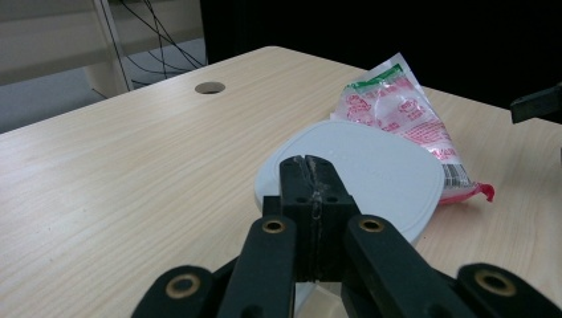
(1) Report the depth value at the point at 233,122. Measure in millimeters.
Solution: about 387 millimeters
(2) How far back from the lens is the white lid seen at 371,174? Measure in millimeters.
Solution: about 119 millimeters
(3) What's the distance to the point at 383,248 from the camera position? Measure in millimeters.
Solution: about 63 millimeters
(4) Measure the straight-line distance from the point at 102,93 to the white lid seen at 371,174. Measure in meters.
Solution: about 1.859 meters
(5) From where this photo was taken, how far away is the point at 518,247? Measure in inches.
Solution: about 9.5 inches
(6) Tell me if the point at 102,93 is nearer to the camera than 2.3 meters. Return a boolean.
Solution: true
